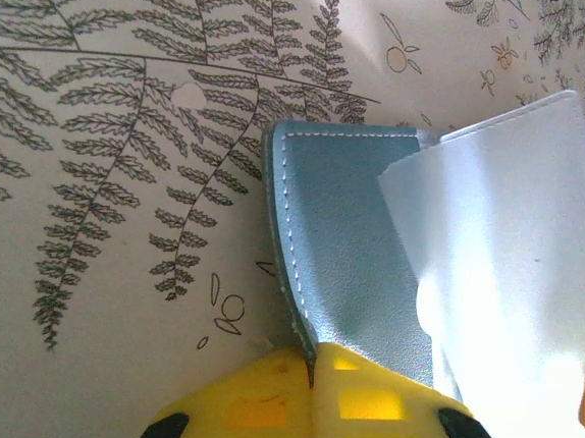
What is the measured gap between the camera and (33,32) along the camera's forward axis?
70 mm

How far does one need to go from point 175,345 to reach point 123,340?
0.034ft

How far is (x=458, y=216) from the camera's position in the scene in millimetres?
134

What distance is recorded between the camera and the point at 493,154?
0.142 metres

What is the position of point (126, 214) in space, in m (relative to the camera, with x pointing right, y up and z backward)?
(-0.032, 0.001, -0.078)

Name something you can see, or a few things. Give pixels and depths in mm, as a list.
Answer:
- bench [128, 180]: 78 mm
- pale card [506, 241]: 143 mm
- holder [353, 231]: 106 mm

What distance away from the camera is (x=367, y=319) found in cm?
10.7

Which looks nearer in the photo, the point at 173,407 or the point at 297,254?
the point at 173,407

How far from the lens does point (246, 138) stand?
0.302 ft

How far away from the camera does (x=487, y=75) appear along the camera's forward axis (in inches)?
5.79

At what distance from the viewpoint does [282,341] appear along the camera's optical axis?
97 millimetres

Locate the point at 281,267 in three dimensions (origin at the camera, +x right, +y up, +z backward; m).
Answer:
(-0.002, -0.011, -0.089)

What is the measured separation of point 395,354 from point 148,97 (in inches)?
3.65

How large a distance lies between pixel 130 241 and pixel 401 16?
0.103m

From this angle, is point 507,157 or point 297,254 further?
point 507,157

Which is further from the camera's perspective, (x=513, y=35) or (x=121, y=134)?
(x=513, y=35)

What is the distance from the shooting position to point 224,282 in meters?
0.089

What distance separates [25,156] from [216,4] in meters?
0.051
